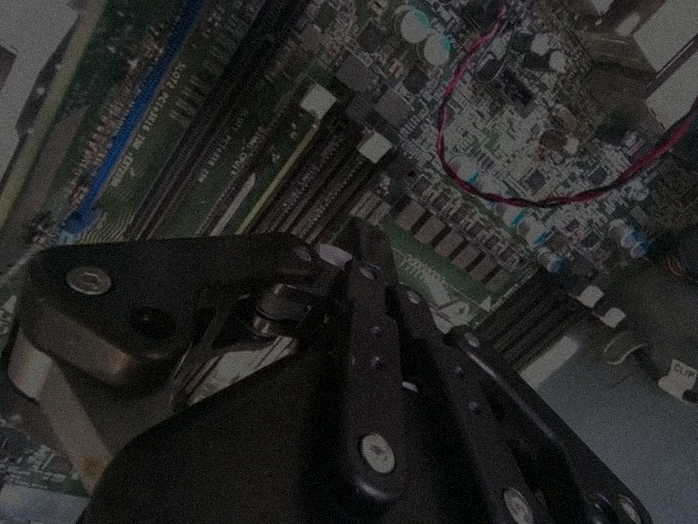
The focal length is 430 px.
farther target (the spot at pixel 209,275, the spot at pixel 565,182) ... the spot at pixel 565,182
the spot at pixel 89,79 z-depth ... 6.4 centimetres
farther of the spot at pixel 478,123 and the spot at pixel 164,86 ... the spot at pixel 478,123
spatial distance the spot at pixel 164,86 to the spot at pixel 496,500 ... 12.7 centimetres
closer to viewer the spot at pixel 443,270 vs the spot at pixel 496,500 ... the spot at pixel 496,500
